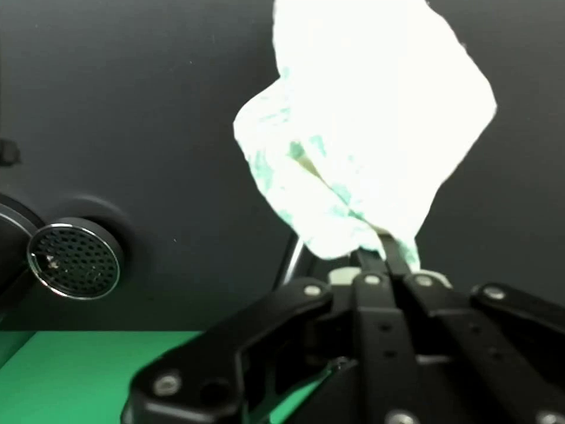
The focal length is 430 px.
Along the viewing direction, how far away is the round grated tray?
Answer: 43.4 centimeters
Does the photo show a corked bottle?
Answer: No
